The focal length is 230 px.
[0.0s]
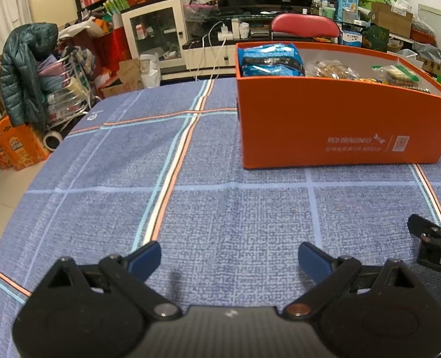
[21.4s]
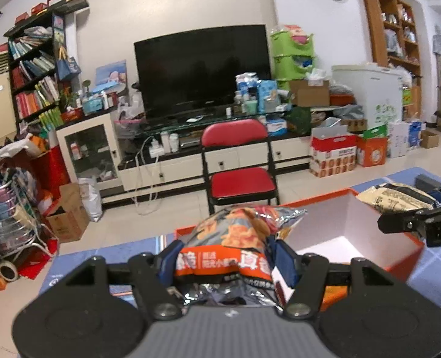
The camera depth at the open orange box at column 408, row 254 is 172 millimetres.
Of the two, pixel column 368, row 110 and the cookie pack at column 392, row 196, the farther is pixel column 368, row 110.
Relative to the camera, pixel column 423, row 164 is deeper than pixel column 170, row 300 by 1364 millimetres.
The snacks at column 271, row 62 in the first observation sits 215 millimetres from the camera.
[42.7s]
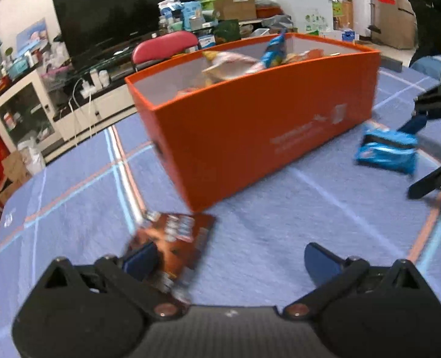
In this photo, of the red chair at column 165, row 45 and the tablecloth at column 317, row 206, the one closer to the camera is the tablecloth.
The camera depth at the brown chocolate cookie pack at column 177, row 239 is 162 millimetres.
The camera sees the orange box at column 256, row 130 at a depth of 178 millimetres.
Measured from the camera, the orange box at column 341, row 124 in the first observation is 191 millimetres away.
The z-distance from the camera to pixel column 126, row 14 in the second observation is 1533 millimetres.
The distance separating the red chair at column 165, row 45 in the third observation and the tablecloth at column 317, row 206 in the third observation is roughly 972 millimetres.
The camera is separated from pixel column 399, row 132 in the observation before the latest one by 1555 millimetres.
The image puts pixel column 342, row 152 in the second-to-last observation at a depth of 1441 millimetres.
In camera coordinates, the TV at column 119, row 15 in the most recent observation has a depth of 1184 millimetres.
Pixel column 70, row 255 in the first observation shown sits 194 millimetres from the camera.
